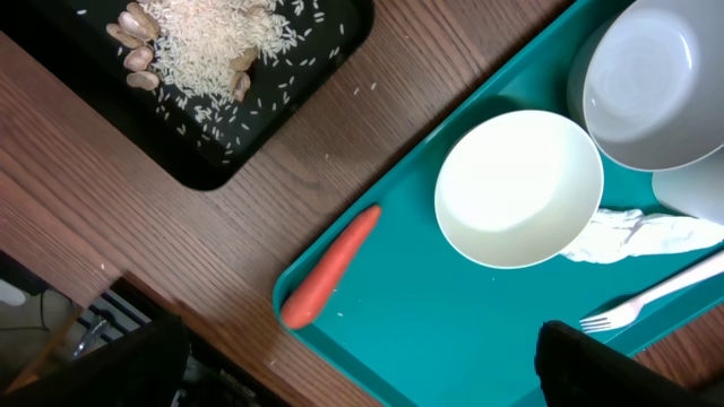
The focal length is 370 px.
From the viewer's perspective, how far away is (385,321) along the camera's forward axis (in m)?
0.36

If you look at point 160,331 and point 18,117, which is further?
point 18,117

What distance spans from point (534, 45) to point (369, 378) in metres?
0.33

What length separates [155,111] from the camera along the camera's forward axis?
0.933 feet

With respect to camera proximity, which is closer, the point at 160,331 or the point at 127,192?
the point at 160,331

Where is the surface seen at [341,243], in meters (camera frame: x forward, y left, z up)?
(0.308, 0.019, -0.033)

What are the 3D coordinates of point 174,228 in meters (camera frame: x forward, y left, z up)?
(0.324, 0.168, -0.022)

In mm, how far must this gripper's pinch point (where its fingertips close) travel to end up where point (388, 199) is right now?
222

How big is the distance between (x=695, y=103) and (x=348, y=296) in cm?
31.6

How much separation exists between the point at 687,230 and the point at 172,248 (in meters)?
0.44

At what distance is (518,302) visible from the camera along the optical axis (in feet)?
1.14

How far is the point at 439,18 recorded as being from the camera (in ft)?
0.87

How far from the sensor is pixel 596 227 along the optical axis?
30.7cm

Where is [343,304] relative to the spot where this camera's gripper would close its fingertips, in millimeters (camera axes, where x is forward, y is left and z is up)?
(255, 19, -62)

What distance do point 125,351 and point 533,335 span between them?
376 millimetres

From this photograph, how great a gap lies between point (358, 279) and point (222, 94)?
195 mm

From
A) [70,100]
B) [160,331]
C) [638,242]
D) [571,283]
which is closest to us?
[160,331]

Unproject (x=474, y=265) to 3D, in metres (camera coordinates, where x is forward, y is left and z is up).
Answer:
(0.334, -0.100, -0.055)

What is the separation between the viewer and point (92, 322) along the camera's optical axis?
330 millimetres

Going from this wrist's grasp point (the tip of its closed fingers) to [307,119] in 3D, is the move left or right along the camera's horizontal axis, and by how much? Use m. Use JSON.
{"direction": "left", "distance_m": 0.044}

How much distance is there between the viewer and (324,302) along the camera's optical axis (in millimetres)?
323

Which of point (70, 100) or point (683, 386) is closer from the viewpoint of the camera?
point (70, 100)

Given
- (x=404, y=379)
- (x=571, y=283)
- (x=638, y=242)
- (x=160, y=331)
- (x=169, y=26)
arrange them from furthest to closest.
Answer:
(x=404, y=379), (x=571, y=283), (x=638, y=242), (x=169, y=26), (x=160, y=331)

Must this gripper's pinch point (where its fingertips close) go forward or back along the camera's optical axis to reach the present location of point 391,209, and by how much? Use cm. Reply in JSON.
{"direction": "forward", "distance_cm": 22.0}

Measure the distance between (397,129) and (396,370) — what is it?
0.807ft

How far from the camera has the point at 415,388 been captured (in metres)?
0.39

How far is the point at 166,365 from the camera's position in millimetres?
86
